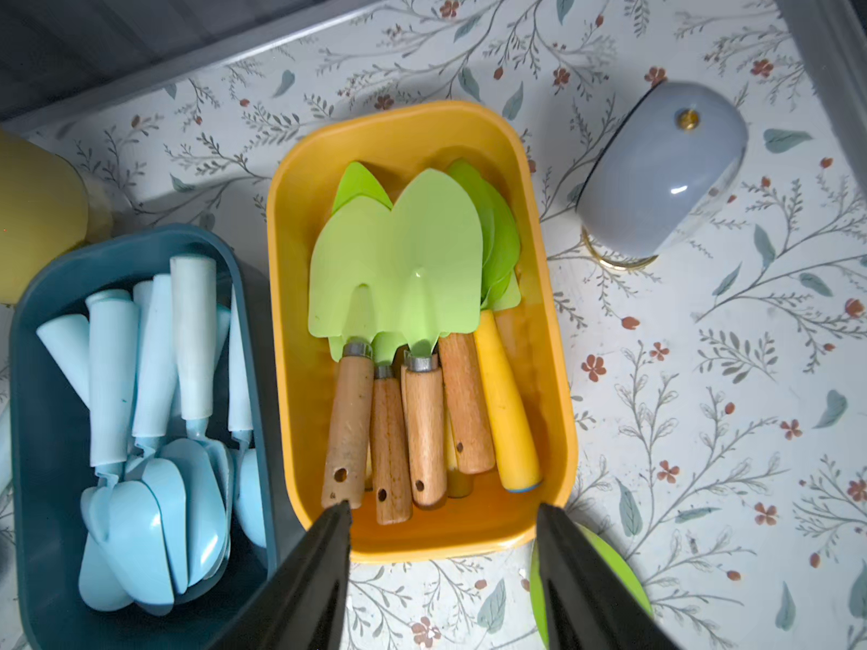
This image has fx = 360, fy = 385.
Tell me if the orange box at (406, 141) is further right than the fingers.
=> No
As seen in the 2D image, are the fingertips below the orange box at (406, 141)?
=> Yes
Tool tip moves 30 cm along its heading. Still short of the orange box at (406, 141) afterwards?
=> No
